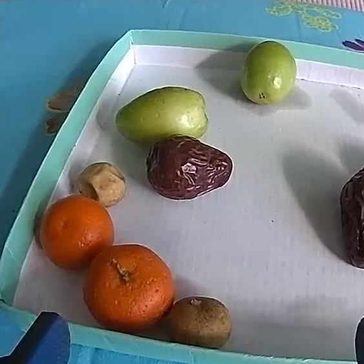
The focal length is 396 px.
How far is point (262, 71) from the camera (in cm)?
25.3
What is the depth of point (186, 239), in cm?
20.4
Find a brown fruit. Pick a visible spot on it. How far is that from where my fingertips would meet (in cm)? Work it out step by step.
Where the fingertips would meet: at (212, 318), depth ≈ 12.9 cm
Brown fruit: at (199, 321), depth ≈ 15.5 cm
Ahead = object depth − fingertip depth = 15.5 − 12.9 = 2.6 cm
Right of the fingertips ≈ -0.5 cm
Down from the fingertips ≈ 0.9 cm
Distance = √(ahead² + right² + down²) = √(2.6² + (-0.5)² + 0.9²) = 2.8 cm
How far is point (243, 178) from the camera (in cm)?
23.1
